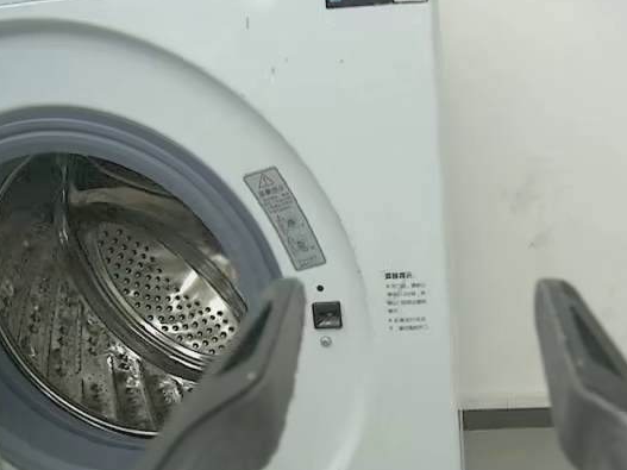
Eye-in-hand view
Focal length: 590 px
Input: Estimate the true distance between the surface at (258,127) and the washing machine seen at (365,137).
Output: Around 0.080 meters
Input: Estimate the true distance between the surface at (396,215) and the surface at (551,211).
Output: Around 0.637 meters
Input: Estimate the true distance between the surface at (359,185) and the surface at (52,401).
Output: Around 0.425 meters
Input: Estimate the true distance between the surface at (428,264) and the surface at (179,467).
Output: Around 0.353 meters
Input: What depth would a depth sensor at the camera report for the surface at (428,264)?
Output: Around 0.416 meters
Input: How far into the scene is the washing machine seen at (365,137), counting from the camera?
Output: Around 0.405 meters
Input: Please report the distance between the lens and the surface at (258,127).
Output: Around 0.435 meters
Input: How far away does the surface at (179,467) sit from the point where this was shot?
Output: Around 0.077 meters
